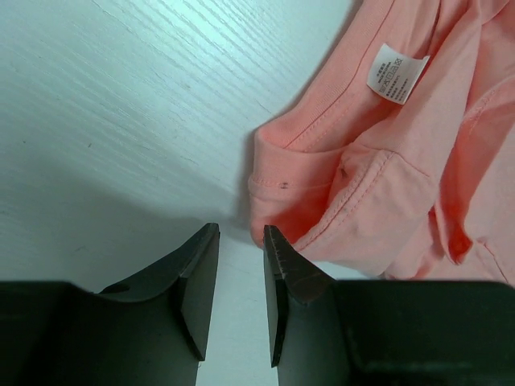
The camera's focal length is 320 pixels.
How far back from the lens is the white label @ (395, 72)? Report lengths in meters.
About 0.18 m.
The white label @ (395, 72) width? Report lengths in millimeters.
About 26 mm.
